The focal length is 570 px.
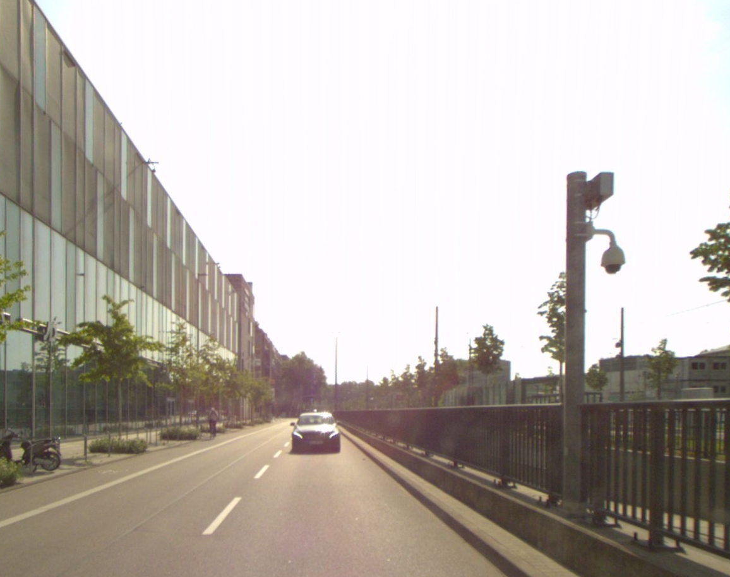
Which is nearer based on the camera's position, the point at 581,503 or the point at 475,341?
the point at 581,503

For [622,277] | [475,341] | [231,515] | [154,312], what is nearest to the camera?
[622,277]

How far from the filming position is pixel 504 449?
6.90 meters

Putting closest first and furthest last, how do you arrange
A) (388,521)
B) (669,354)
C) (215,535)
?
(215,535) → (388,521) → (669,354)

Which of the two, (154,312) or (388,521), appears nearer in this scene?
(388,521)

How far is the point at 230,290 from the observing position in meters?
71.3

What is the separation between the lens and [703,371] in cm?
7270

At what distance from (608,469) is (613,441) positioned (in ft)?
0.77

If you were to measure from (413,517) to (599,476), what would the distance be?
428cm

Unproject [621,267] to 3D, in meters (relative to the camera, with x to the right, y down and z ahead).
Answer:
(2.22, -0.12, 5.44)

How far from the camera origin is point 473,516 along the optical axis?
23.8 ft

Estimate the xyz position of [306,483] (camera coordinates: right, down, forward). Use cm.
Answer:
(-132, 437, 1237)

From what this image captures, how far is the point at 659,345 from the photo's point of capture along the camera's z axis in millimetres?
44227

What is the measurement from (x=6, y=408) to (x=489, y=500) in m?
18.9

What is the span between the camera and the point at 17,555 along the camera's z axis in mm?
6134

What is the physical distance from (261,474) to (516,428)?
365 inches

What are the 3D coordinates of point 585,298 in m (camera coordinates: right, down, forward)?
(1.89, 0.13, 5.32)

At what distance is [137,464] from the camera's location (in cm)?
1724

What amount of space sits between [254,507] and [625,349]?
150 ft

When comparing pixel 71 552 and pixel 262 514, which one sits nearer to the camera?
pixel 71 552

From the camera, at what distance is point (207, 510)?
9.05 metres

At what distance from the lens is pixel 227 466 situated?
16054 millimetres

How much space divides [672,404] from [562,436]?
80935 mm
